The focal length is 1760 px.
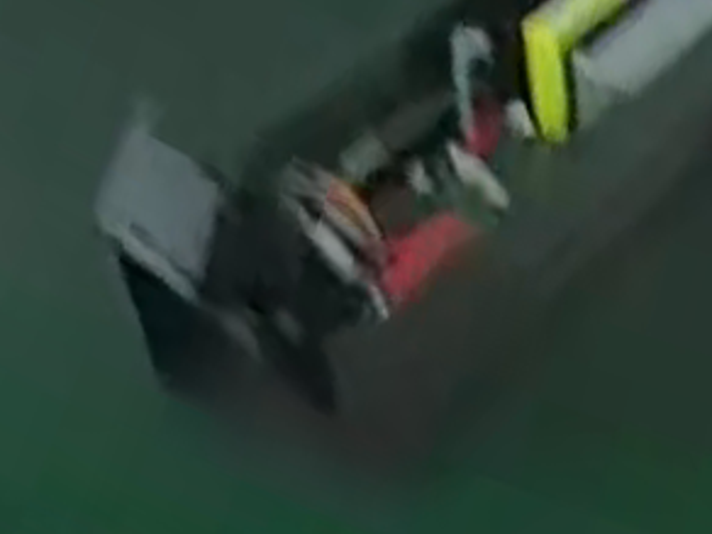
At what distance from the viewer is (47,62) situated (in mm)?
1504

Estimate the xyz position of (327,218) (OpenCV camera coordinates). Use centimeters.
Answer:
(-0.8, -1.5, 55.7)

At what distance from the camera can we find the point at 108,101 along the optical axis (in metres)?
1.486

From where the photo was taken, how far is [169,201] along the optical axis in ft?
1.780

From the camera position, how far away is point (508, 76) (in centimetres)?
69.5

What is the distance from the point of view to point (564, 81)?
0.648 meters

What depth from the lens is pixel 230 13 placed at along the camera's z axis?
57.32 inches

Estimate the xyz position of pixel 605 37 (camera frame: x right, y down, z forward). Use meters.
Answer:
(0.093, -0.085, 0.652)

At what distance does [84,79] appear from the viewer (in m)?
1.493

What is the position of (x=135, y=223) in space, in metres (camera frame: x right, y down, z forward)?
(-0.065, -0.013, 0.535)

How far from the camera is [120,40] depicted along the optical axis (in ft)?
4.865

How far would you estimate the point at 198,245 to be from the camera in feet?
1.772
